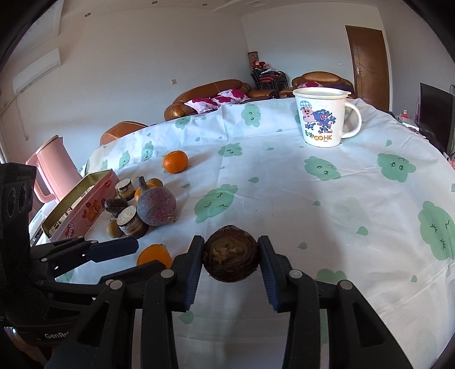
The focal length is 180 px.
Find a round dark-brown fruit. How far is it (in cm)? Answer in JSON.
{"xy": [231, 257], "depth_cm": 9.9}
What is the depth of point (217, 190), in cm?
22.9
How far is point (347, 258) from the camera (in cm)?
11.5
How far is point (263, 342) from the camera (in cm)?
8.4
